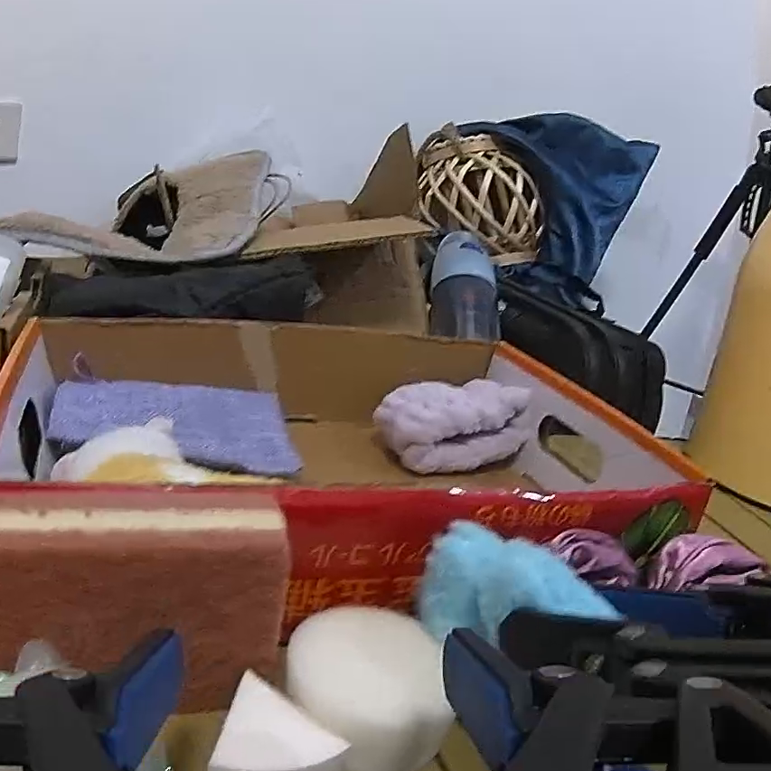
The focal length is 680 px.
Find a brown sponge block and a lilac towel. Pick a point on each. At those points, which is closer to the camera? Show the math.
Brown sponge block: at (79, 568), depth: about 17.8 cm
Lilac towel: at (230, 430), depth: about 36.7 cm
Compare the depths: 17.8 < 36.7
Closer: brown sponge block
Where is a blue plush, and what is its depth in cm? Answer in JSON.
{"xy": [481, 577], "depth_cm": 20.9}
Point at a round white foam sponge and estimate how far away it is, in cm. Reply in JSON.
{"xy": [365, 671], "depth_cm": 20.4}
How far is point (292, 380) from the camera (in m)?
0.442
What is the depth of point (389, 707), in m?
0.194
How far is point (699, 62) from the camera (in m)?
0.980
